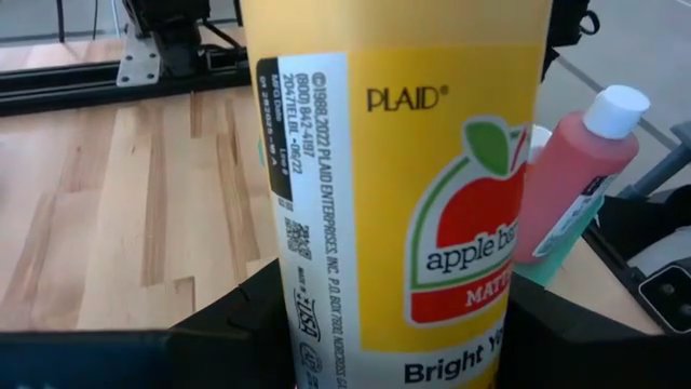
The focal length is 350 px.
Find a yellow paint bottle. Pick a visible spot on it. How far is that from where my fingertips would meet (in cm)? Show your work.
Where the fingertips would meet: pixel (380, 259), depth ≈ 11.0 cm
Yellow paint bottle: pixel (394, 185), depth ≈ 4.9 cm
Ahead = object depth − fingertip depth = 4.9 − 11.0 = -6.1 cm
Right of the fingertips ≈ -0.4 cm
Down from the fingertips ≈ -2.1 cm
Total distance = √(ahead² + right² + down²) = √((-6.1)² + (-0.4)² + (-2.1)²) = 6.5 cm
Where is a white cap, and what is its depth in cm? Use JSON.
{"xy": [618, 111], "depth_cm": 20.5}
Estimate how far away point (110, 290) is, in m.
0.287
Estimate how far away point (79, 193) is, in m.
0.350
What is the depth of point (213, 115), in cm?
44.0
